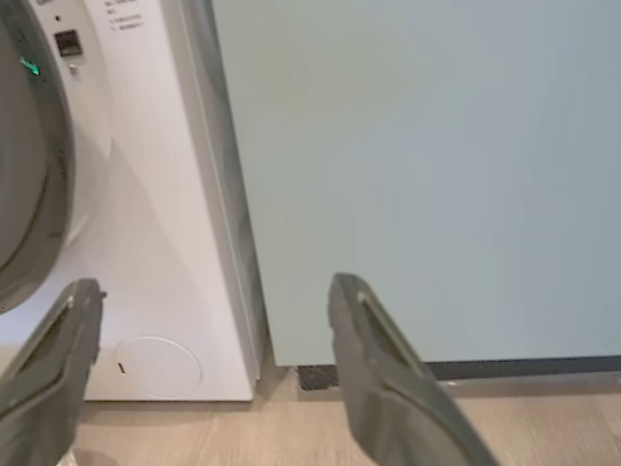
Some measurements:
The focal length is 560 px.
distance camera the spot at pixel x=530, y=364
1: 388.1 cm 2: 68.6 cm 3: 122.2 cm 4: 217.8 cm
2
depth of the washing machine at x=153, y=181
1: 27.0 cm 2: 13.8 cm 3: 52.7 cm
3
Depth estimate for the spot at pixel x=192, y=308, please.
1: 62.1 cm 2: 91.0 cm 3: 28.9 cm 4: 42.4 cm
1
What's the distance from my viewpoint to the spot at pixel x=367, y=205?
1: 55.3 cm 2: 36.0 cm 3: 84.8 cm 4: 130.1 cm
1
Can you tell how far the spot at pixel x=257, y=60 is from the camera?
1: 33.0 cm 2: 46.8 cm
2
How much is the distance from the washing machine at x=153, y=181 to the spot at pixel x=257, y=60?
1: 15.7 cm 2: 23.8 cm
1
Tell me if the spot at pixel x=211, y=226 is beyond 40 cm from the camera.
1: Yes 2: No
1
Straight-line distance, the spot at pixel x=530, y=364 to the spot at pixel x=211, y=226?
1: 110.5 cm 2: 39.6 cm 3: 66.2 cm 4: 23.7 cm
2
